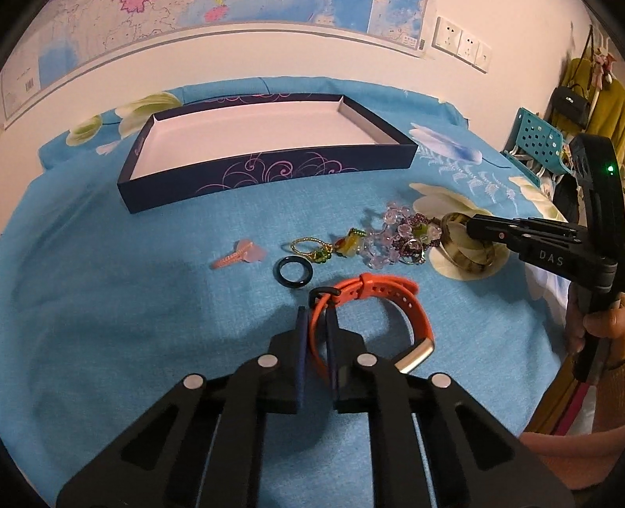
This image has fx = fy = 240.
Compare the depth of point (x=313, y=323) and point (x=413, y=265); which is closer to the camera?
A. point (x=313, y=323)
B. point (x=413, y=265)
A

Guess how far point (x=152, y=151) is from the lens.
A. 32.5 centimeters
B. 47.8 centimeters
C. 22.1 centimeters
C

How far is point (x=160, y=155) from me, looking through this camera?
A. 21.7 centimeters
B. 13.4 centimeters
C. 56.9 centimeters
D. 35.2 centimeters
A

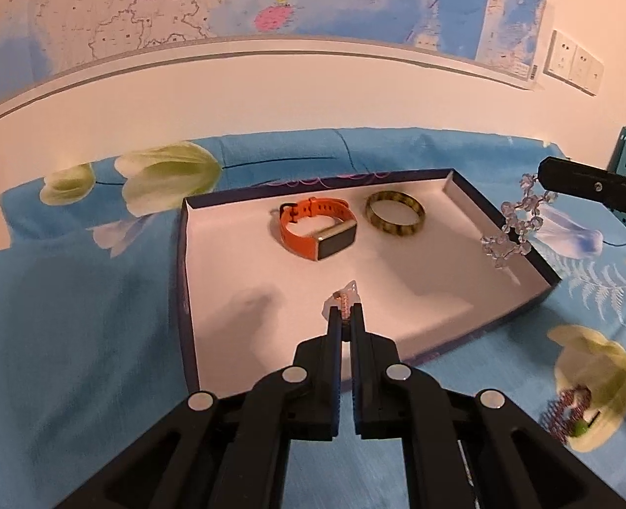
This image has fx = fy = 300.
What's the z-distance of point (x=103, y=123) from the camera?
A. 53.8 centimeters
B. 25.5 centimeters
B

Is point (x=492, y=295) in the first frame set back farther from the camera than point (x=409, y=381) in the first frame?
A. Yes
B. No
A

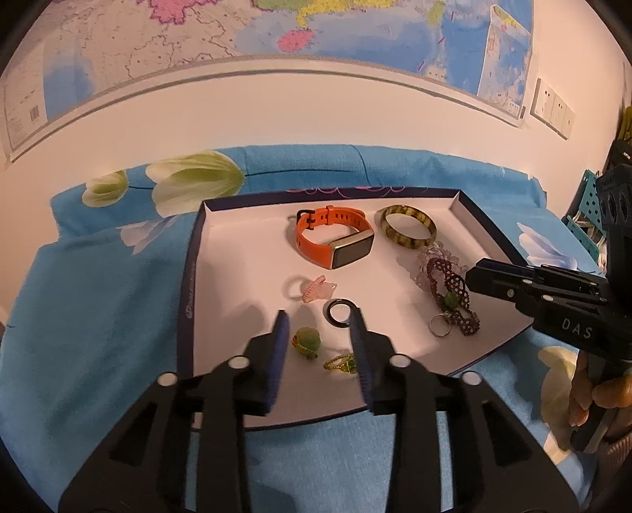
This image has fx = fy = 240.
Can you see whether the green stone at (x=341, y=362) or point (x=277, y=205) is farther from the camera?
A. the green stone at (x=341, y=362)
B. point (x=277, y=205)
B

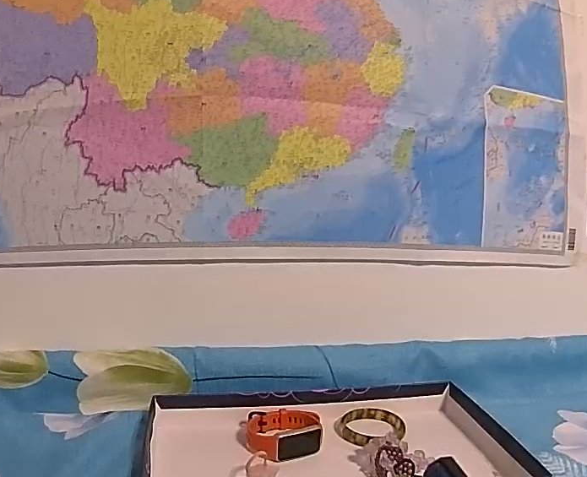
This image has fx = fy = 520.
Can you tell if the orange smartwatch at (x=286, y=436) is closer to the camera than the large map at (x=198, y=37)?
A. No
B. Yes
B

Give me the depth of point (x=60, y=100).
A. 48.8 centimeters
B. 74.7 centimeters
A

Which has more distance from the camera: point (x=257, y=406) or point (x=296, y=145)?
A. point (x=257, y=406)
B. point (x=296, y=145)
B

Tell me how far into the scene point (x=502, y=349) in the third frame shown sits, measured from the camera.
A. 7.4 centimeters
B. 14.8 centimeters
B

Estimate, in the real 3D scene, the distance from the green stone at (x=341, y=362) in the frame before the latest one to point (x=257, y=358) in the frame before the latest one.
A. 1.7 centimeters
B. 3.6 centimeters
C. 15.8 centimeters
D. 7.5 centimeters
D

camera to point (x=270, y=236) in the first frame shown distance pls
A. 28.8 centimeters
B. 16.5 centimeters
B

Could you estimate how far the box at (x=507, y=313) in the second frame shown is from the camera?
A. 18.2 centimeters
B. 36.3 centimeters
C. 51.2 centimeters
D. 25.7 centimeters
A

